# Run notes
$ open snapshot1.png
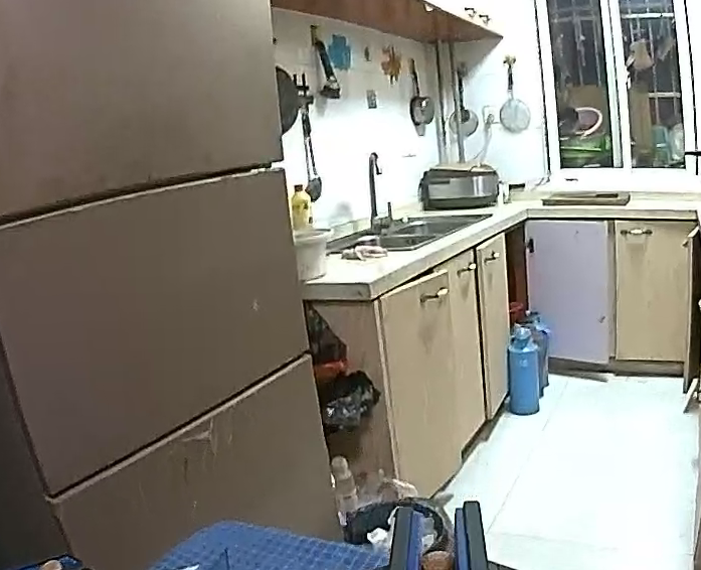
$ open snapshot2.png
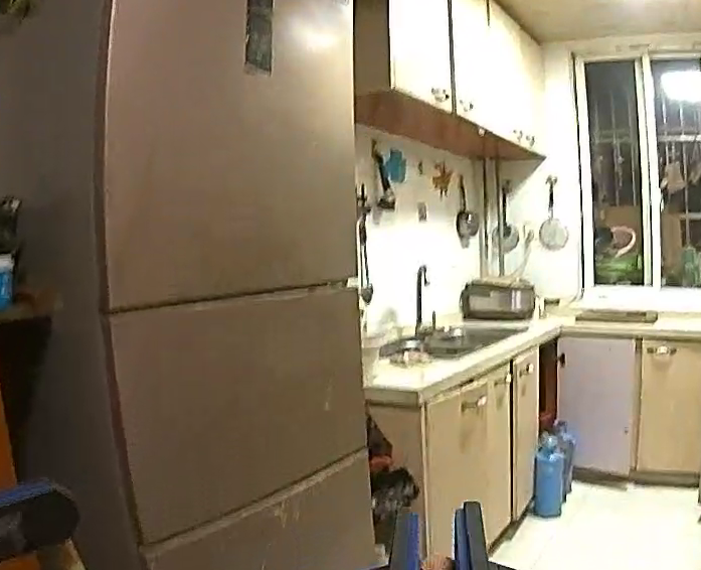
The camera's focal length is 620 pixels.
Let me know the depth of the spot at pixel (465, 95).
2.28 metres
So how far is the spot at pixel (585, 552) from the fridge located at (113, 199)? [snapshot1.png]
1.48 metres
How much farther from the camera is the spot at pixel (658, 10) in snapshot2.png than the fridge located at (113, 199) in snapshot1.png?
1.76 metres
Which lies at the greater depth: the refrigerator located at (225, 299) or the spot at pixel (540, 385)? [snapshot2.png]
the spot at pixel (540, 385)
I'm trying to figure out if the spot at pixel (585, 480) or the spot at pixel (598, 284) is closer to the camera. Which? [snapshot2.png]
the spot at pixel (585, 480)
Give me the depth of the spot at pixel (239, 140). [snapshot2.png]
0.99 metres
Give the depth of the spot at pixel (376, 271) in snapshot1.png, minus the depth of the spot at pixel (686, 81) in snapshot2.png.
-1.29 metres
